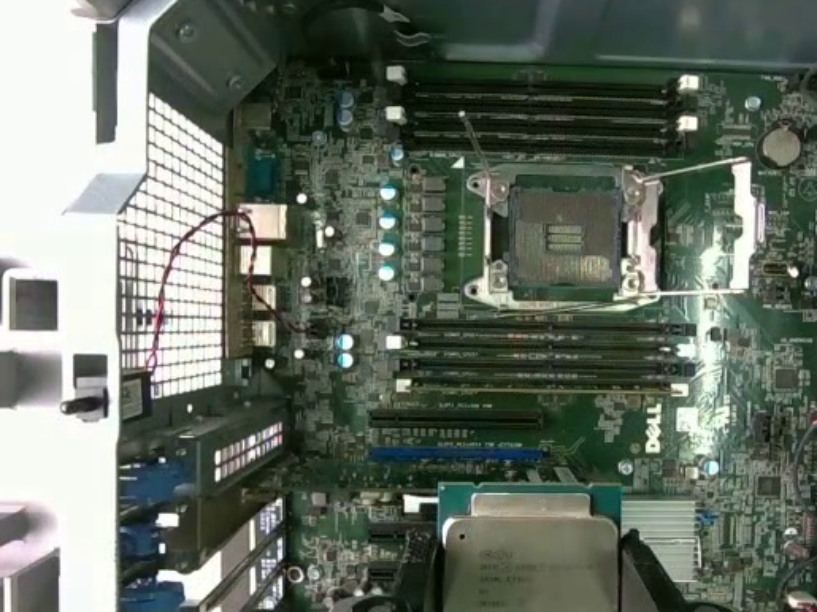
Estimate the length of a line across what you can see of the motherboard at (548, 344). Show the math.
Real size ≈ 29.3 cm
Endpoints: (253, 341), (810, 347)
Apparent size = √((810 - 253)² + (347 - 341)²) = 557 px
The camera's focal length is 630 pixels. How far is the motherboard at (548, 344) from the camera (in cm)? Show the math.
Depth = focal length × real size / apparent size = 630 × 29.3 / 557 = 33.1 cm
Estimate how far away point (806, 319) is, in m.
0.338
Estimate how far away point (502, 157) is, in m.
0.331
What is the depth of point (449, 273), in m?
0.333
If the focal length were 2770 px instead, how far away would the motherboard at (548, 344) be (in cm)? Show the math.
Depth = focal length × real size / apparent size = 2770 × 29.3 / 557 = 145.7 cm
